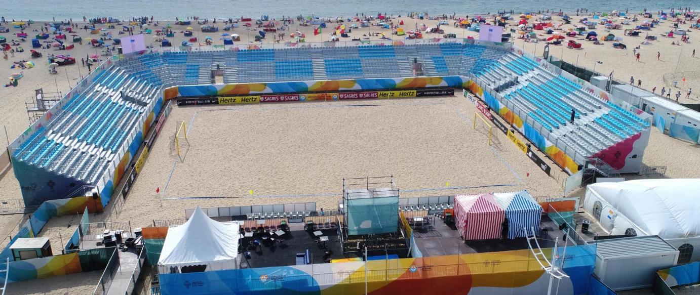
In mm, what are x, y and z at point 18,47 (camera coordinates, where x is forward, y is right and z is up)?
(67875, -43399, 13129)

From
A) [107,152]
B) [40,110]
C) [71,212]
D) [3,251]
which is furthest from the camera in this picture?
[40,110]

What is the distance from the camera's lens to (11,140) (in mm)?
35312

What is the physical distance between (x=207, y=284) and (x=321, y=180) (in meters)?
12.5

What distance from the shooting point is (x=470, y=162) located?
32.1m

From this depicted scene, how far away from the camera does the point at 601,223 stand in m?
24.8

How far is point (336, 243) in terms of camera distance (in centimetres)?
2178

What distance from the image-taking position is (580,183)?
2845 cm

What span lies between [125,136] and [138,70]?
46.5 feet

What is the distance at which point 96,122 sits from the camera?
33.7 m

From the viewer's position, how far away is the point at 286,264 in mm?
20234

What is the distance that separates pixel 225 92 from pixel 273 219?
25.4 metres

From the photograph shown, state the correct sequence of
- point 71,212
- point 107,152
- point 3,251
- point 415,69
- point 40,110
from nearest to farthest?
point 3,251, point 71,212, point 107,152, point 40,110, point 415,69

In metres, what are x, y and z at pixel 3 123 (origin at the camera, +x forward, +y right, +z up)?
(38.84, -25.94, 1.82)

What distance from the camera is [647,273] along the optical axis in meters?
20.0

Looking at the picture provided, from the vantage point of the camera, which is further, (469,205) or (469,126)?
(469,126)

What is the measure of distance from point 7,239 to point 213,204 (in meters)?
9.29

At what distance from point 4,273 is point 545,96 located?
1387 inches

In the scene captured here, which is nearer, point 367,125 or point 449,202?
point 449,202

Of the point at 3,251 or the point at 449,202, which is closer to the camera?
the point at 3,251

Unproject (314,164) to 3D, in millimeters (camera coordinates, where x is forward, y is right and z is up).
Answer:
(31844, -2193, -1058)

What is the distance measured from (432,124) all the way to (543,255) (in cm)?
2222

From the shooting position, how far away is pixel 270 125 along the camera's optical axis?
39219mm
